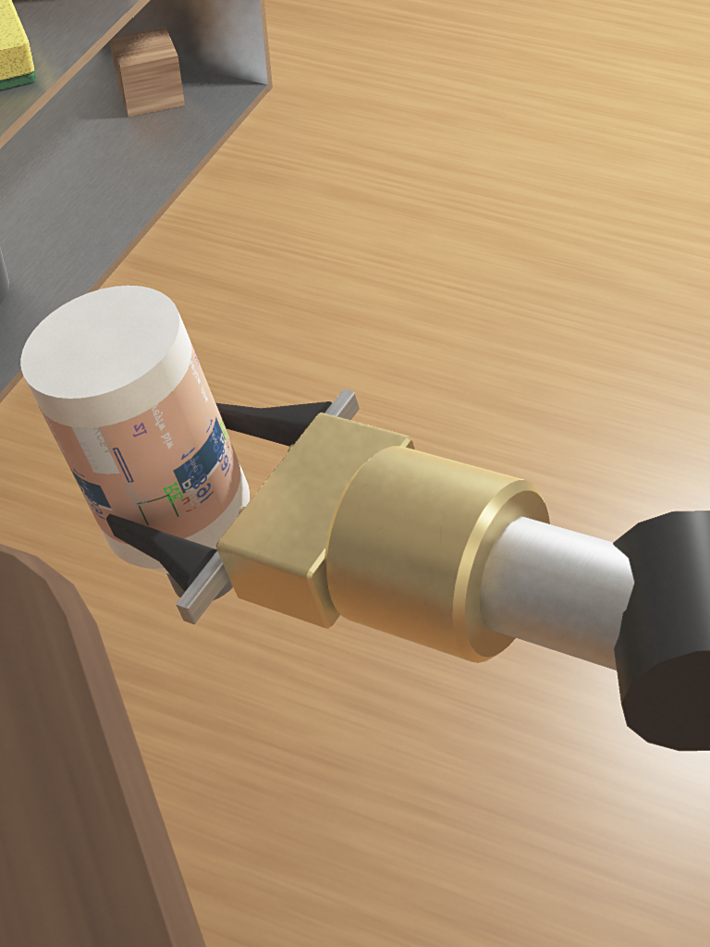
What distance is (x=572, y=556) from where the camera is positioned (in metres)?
0.565

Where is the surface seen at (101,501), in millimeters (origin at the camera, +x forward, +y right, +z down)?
(652, -98, 11)

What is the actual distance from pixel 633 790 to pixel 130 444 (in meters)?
0.373

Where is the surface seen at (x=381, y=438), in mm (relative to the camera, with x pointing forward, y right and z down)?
(633, 10, -13)

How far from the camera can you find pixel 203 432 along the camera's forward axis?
0.644 m

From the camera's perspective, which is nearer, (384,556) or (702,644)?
(702,644)

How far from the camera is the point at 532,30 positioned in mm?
1378

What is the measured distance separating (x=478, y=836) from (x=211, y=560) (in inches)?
11.62

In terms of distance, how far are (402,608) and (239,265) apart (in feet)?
2.087

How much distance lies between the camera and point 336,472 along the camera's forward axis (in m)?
0.626

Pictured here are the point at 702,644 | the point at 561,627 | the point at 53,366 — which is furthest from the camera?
the point at 53,366

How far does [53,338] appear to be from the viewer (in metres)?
0.636

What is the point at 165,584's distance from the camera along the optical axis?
97.9 centimetres

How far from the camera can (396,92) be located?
132.5cm

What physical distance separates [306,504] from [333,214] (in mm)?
632

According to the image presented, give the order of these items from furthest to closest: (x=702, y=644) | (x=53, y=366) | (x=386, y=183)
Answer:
(x=386, y=183), (x=53, y=366), (x=702, y=644)

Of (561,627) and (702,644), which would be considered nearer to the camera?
(702,644)

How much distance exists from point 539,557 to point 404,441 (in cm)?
8.5

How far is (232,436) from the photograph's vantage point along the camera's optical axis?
41.80 inches

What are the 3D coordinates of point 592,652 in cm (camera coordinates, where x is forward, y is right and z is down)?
(56.0, 7.9, 5.9)

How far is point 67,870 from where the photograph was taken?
1.049 ft

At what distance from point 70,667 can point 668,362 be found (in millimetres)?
790
